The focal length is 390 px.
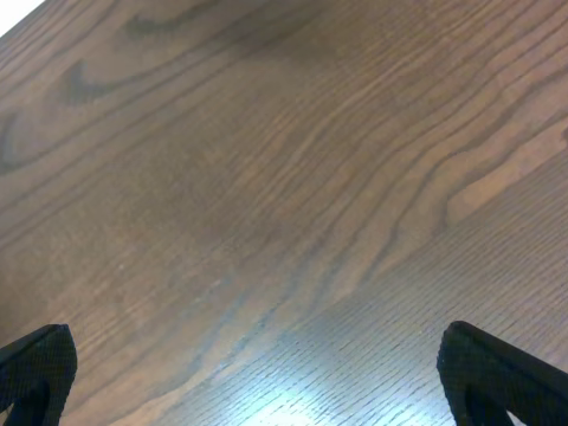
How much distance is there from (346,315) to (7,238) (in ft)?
0.967

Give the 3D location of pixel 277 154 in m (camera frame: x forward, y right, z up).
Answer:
(0.304, -0.006, 0.046)

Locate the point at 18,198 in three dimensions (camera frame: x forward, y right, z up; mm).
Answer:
(316, -232, 13)

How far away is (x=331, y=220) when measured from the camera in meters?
0.301

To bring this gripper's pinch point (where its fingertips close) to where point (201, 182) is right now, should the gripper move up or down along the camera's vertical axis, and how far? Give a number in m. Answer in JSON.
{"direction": "up", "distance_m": 0.059}

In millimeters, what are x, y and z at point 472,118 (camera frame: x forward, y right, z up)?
(297, 140, 70)

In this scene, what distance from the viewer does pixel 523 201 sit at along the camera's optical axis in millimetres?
295

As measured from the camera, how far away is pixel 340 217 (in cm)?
30.1

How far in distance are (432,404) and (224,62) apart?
1.018 feet

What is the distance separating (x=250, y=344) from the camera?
0.996ft

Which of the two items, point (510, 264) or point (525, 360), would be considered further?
point (510, 264)

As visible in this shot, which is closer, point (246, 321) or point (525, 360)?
point (525, 360)

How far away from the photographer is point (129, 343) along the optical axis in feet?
1.014

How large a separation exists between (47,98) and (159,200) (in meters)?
0.135

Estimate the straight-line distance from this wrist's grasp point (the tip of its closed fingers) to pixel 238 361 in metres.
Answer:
0.227

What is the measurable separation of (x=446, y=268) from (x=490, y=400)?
228mm

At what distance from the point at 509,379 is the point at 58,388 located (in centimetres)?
9.5

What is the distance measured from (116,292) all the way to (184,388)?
0.096 metres

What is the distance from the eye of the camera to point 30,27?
316mm

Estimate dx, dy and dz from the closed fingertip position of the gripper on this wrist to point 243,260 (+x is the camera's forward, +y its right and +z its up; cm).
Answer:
(21.0, -2.5, -0.4)

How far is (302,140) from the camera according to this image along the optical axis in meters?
0.303

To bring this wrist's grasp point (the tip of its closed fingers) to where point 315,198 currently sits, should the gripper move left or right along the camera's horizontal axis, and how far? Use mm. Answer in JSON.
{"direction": "right", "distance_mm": 31}

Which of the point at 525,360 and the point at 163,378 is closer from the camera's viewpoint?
the point at 525,360

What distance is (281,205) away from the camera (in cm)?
30.4

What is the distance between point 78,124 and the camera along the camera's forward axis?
31.3 centimetres
